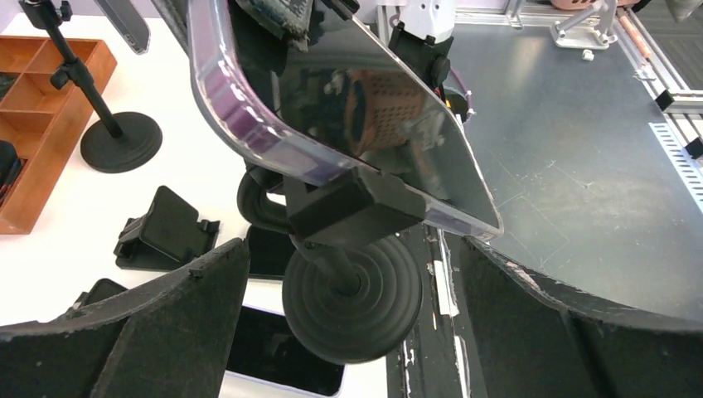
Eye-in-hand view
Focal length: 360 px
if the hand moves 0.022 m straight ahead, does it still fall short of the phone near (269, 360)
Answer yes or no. yes
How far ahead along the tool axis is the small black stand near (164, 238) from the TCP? Around 0.14 m to go.
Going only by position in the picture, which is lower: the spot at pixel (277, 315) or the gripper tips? The spot at pixel (277, 315) is lower in the picture.
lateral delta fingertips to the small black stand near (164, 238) Should be 0.21 m left.
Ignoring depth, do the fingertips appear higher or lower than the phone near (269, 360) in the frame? The fingertips are higher in the frame.
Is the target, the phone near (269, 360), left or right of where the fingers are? For the phone near (269, 360), it's left.
